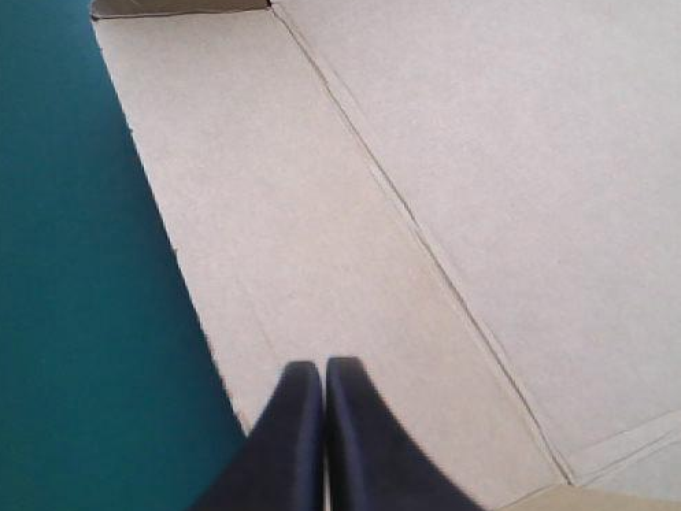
What's the distance to the spot at pixel (118, 222) from the camera position in cm? -> 31
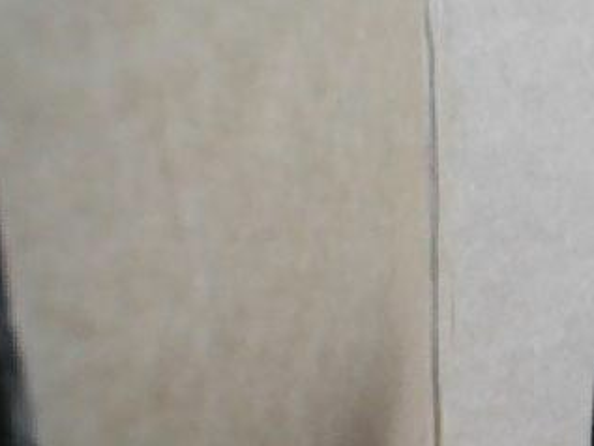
What's the distance to the spot at pixel (430, 177) from the camera position in cm? -> 15
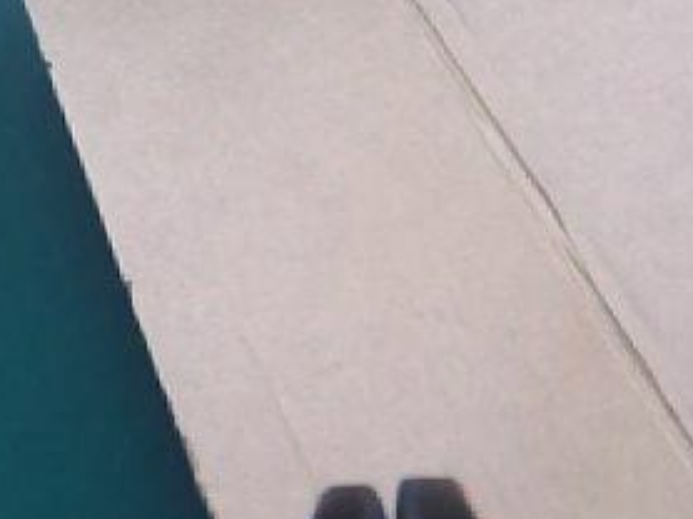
What's the distance to the spot at pixel (402, 76) from the camera position in cm? -> 31
